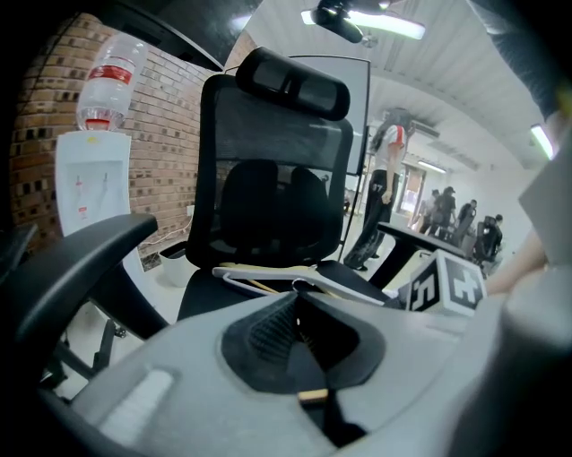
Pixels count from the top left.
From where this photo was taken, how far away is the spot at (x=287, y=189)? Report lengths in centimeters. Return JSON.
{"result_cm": 36.5}
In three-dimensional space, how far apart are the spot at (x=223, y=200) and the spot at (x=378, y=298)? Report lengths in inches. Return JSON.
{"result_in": 18.0}
